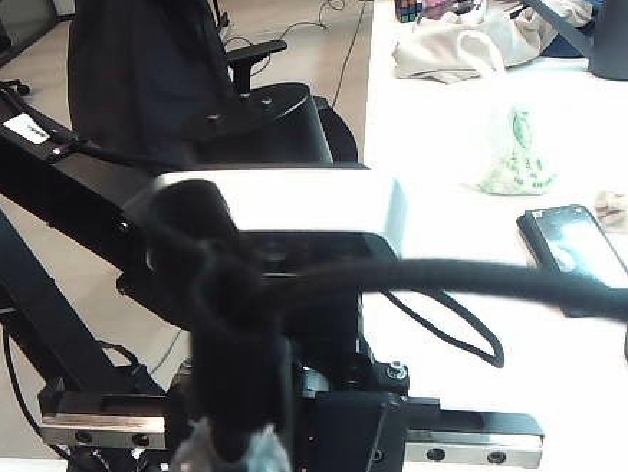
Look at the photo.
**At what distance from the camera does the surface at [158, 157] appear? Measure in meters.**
1.54

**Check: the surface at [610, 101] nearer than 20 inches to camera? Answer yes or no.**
No.

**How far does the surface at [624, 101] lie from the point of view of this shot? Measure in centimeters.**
107

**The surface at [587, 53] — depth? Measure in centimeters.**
118

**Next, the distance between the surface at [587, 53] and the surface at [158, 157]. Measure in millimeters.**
946

